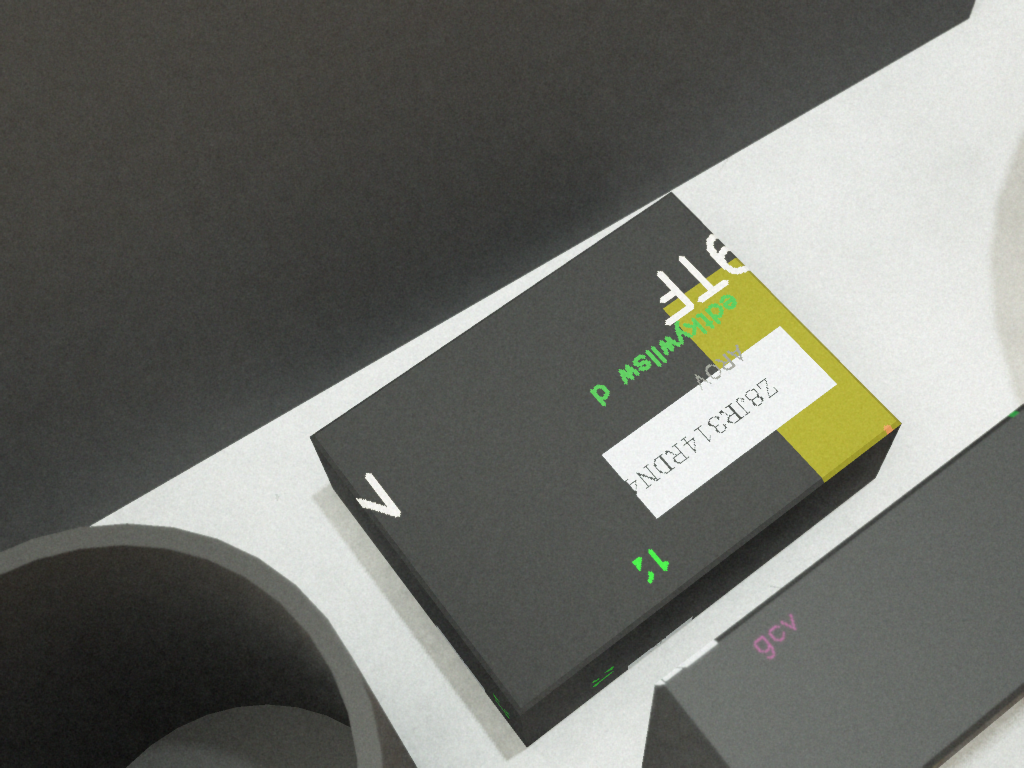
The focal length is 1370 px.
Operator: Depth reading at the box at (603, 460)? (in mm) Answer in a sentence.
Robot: In camera coordinates, the box at (603, 460) has a depth of 249mm.
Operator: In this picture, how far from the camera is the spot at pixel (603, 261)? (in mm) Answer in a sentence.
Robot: The distance between the lens and the spot at pixel (603, 261) is 268mm.
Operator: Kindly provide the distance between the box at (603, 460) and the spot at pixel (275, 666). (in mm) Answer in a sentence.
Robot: The 3D distance between the box at (603, 460) and the spot at pixel (275, 666) comes to 69mm.
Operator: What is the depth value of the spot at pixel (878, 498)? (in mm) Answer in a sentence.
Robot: In camera coordinates, the spot at pixel (878, 498) has a depth of 272mm.
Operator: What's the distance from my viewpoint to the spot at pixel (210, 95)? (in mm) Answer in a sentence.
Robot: The photo places the spot at pixel (210, 95) at a depth of 202mm.
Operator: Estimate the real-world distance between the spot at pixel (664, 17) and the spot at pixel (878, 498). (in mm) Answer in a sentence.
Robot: The actual distance between the spot at pixel (664, 17) and the spot at pixel (878, 498) is close to 103mm.
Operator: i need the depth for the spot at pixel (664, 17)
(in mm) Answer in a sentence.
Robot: The spot at pixel (664, 17) has a depth from the camera of 253mm.
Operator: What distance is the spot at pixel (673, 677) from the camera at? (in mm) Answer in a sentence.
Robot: The estimated depth of the spot at pixel (673, 677) from the camera is 172mm.
